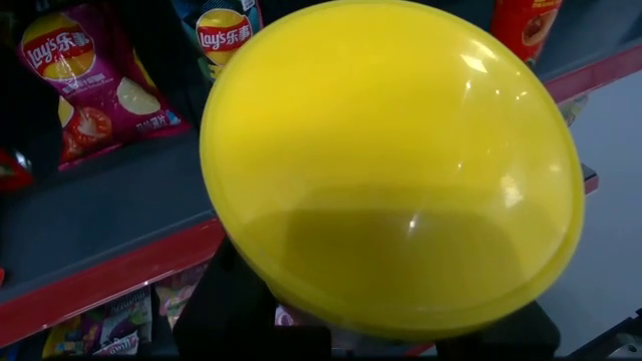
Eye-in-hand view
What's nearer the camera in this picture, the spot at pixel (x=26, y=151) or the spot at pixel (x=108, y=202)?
The spot at pixel (x=108, y=202).
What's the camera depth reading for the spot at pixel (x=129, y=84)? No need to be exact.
16 inches.
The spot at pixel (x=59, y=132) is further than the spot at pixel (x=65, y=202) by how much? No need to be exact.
3 inches.
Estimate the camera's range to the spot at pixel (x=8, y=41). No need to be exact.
15 inches.
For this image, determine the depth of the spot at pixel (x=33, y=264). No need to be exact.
12 inches.
